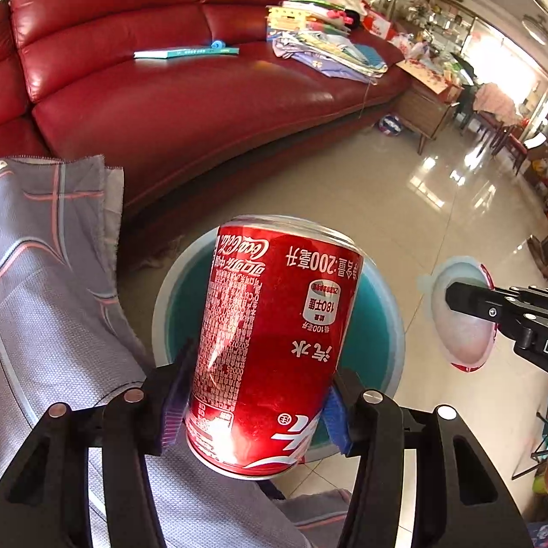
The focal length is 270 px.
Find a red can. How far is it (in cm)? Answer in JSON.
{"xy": [276, 345], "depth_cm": 8.0}
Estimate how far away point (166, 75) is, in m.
0.470
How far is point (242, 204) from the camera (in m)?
0.845
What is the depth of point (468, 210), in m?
1.141
